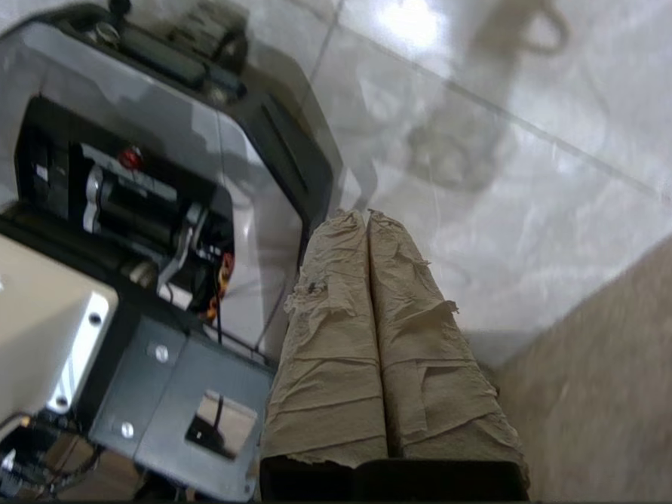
The scene depth at the point at (578, 48) is 588 millimeters.
Measured from the camera, the point at (7, 300) is 336 millimeters away.
The depth of the point at (35, 179) is 641 millimeters.
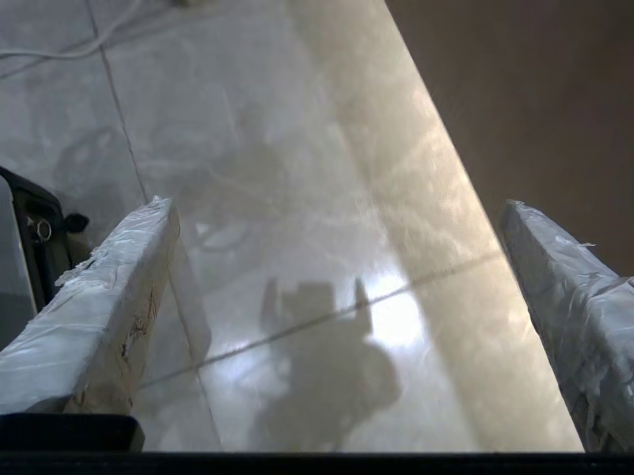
The scene depth at the point at (67, 27) is 663 millimeters.
Measured from the camera, the point at (164, 342) is 613 millimeters away.
The depth of the point at (395, 355) is 583 millimeters.
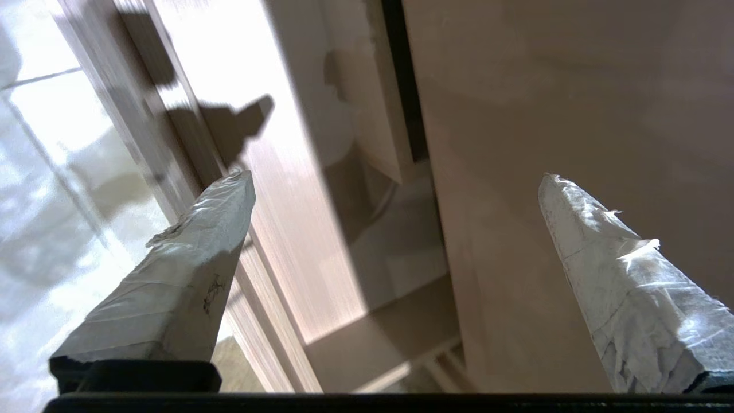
The scene depth at the point at (89, 154) is 598 millimeters.
Measured from the camera, the point at (141, 197) is 650 millimeters away.
The depth of the point at (78, 301) is 668 millimeters.
